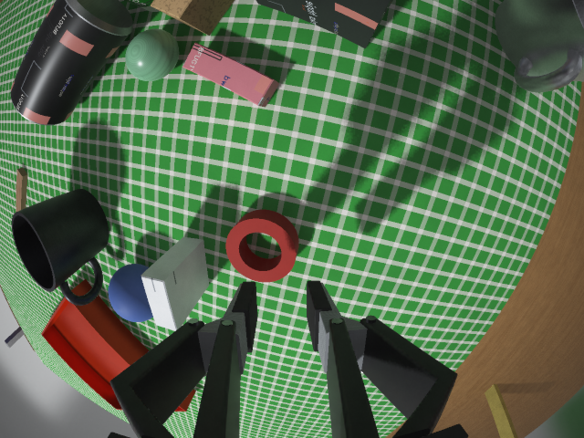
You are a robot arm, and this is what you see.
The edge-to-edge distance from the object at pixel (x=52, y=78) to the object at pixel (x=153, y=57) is 1.4 centimeters.
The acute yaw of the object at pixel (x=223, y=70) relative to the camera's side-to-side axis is 31°.
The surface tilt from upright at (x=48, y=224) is 2°.
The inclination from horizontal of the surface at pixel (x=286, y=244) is 1°.
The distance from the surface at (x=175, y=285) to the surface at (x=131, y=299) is 6.3 centimeters.
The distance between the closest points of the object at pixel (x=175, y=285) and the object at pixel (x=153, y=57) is 12.9 centimeters.
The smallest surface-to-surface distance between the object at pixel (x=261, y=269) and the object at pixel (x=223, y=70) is 7.5 centimeters.
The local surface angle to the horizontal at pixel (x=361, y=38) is 90°.
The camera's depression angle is 67°.
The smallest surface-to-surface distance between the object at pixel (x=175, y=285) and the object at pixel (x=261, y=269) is 2.8 centimeters.
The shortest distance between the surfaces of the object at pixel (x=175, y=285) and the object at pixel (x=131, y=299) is 2.1 centimeters.
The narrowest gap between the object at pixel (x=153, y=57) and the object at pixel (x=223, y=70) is 1.0 centimeters.
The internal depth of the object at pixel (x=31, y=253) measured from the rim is 8.0 centimeters.
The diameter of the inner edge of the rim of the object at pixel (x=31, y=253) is 7.5 centimeters.
